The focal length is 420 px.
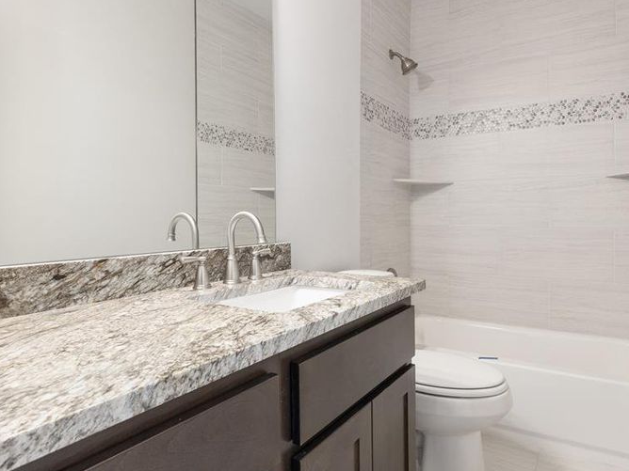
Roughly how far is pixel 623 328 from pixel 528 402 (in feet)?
2.50

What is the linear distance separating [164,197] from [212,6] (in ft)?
2.23

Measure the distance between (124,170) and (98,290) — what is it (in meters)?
0.32

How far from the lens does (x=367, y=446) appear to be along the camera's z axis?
1.03m

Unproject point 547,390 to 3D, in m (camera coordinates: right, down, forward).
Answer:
(1.06, 0.70, 1.85)

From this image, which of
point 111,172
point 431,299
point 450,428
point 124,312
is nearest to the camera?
point 124,312

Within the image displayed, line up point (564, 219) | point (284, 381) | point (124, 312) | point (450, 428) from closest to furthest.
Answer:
point (284, 381) < point (124, 312) < point (450, 428) < point (564, 219)

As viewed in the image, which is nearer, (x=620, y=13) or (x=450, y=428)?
(x=450, y=428)

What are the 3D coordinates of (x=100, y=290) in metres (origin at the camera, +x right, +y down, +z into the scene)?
(-0.52, 0.13, 1.08)

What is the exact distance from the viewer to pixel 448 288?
2.66m

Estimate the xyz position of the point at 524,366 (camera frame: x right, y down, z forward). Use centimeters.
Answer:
(99, 62, 193)

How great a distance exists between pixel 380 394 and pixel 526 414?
4.04 feet

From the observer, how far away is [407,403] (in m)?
1.24

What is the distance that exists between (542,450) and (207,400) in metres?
1.84

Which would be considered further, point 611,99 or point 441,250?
point 441,250

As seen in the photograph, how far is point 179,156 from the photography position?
131 cm

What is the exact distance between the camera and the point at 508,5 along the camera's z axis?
240cm

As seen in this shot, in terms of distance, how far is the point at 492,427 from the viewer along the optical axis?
2034 millimetres

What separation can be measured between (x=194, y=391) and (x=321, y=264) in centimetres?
131

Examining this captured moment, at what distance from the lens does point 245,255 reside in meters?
1.52

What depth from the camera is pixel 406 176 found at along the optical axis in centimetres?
273

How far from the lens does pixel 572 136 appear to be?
2.25 meters

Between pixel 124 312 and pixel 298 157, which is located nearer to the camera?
pixel 124 312
